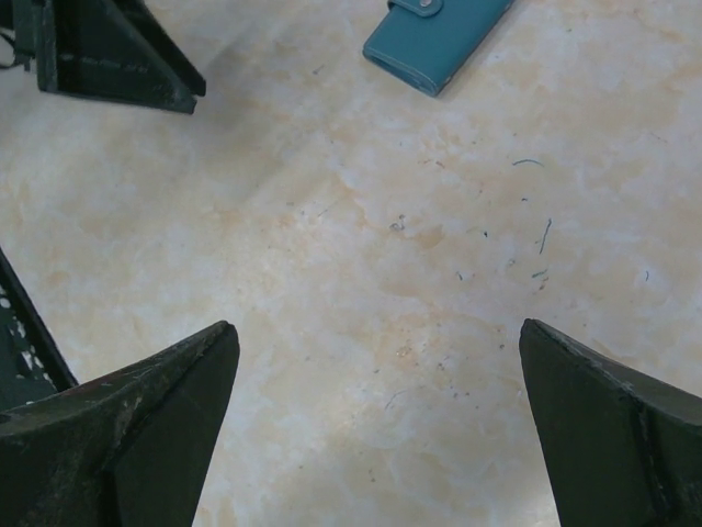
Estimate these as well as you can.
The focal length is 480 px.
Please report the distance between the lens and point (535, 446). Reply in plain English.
The range from the camera to point (535, 446) is 277 mm.
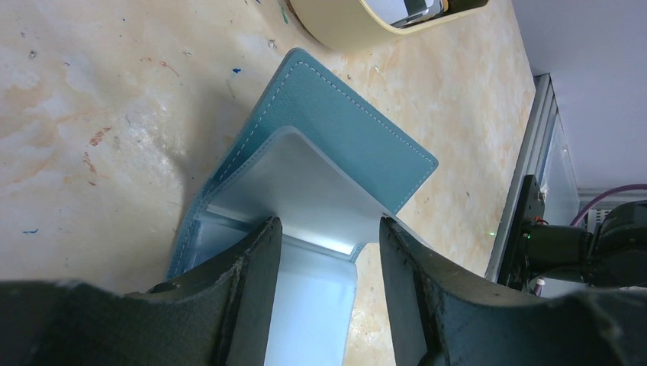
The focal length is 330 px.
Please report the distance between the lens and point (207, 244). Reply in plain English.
The range from the camera to point (207, 244) is 133 mm.
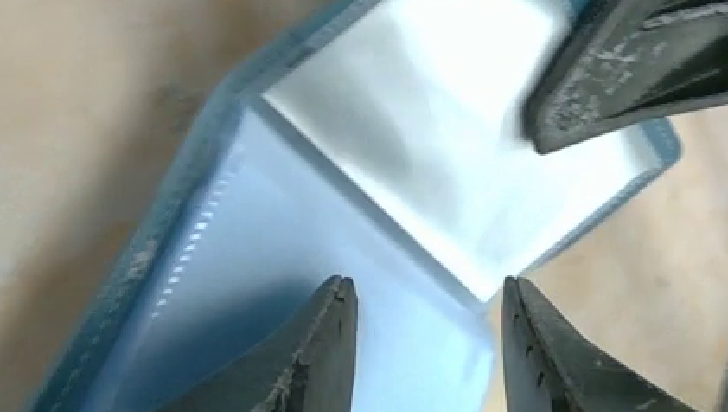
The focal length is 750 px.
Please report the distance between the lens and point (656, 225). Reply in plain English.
The range from the camera to point (656, 225) is 335 mm.
